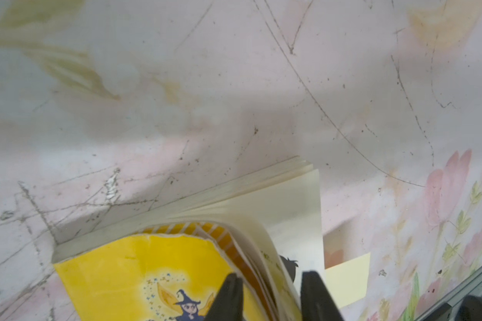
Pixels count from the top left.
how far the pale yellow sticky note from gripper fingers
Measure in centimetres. 19.4 cm
